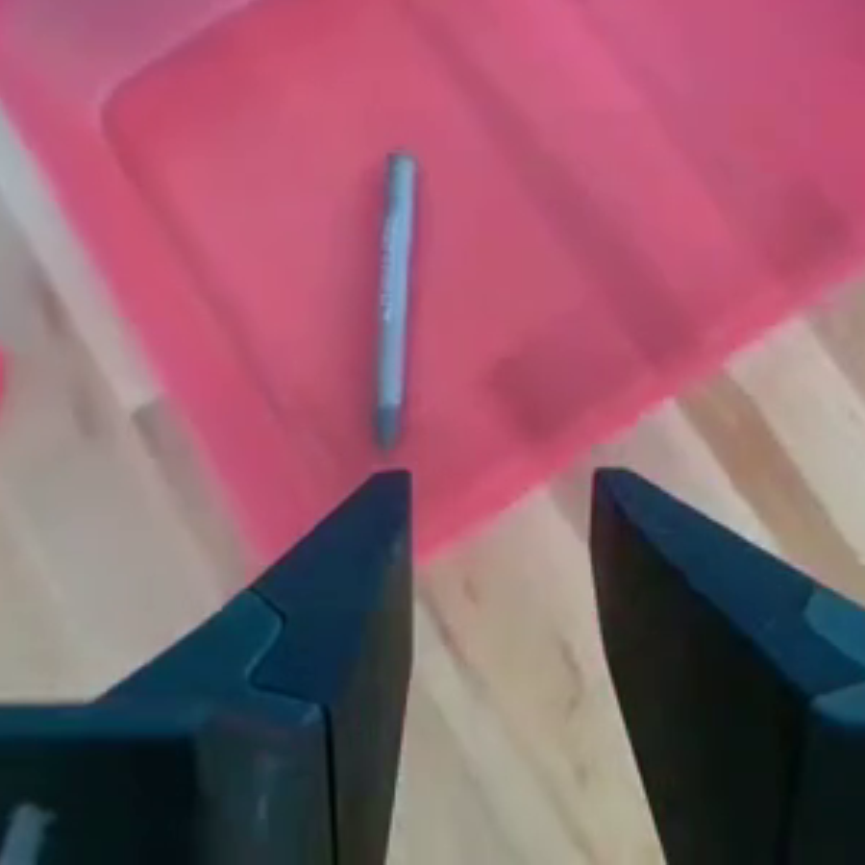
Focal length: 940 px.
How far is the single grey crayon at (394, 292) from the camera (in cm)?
27.1
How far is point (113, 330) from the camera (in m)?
0.274
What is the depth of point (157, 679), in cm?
6.1
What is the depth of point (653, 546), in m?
0.084
